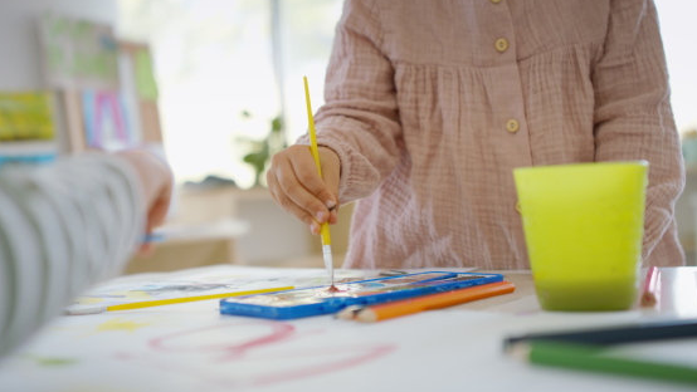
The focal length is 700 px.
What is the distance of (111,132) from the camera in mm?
2530

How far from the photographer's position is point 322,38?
3.41 metres

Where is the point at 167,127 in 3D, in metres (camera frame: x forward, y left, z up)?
(2.98, 0.78, 0.29)

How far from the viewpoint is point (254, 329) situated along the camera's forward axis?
1.56ft

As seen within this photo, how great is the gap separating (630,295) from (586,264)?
4 centimetres

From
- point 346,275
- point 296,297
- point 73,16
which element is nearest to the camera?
point 296,297

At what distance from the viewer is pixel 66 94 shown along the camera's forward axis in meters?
2.39

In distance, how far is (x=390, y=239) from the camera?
1.07 meters

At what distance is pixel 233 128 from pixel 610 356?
2937mm

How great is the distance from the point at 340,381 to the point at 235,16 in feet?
10.3

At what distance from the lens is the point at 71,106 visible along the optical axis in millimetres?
2395

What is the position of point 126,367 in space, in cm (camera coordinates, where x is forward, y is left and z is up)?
(39, 12, -10)

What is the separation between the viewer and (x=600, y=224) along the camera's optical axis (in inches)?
18.8

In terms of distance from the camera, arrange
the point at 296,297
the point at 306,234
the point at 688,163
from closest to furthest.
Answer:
the point at 296,297 → the point at 688,163 → the point at 306,234

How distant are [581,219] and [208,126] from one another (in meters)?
2.77

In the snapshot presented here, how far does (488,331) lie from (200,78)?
2.86 metres

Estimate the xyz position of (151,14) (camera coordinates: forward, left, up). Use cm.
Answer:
(290, 82, 76)

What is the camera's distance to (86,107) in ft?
8.02

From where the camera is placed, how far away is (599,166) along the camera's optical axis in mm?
468

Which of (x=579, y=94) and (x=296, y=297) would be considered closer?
(x=296, y=297)

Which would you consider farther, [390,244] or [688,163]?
[688,163]

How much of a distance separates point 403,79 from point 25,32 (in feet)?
5.65

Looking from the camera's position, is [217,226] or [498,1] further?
[217,226]
